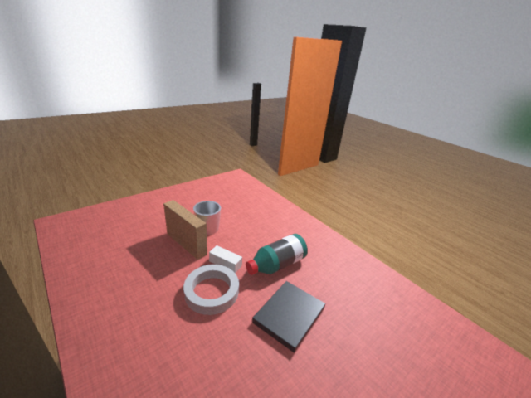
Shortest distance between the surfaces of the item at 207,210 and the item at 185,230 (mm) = 29
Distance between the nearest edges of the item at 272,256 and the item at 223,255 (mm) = 19
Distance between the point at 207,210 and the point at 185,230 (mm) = 127
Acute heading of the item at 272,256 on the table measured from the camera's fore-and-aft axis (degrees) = 51
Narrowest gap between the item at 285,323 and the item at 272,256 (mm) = 29
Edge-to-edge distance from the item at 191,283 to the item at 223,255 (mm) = 13
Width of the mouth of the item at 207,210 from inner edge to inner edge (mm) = 61
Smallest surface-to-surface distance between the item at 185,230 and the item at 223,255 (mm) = 17
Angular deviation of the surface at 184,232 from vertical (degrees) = 0
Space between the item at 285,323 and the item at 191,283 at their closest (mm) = 53
